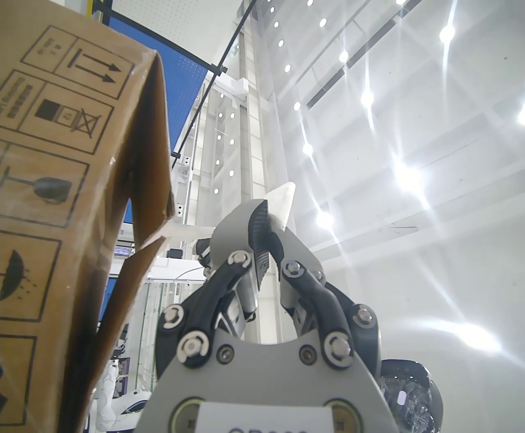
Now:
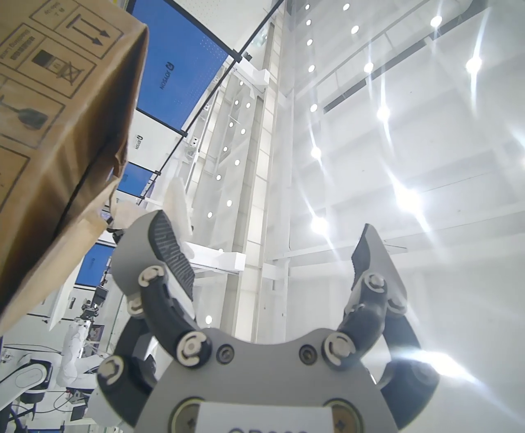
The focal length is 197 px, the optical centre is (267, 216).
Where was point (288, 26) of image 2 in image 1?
[257, 31]
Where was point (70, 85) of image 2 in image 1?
[89, 138]
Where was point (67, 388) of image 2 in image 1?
[107, 432]
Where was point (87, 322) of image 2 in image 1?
[116, 361]
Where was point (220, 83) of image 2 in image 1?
[203, 100]
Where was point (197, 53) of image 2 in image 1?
[176, 74]
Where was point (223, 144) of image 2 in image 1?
[215, 158]
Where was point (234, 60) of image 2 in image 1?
[214, 74]
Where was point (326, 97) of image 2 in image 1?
[307, 93]
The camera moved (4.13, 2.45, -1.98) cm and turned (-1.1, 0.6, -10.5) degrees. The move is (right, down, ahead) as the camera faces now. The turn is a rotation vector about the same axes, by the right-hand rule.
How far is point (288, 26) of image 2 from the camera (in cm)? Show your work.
Same point in image 1: (257, 31)
Lens distortion: too large to triangulate
Estimated depth ≈ 760.6 cm
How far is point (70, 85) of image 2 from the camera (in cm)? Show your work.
Same point in image 1: (89, 138)
Lens distortion: too large to triangulate
Estimated depth ≈ 10.9 cm
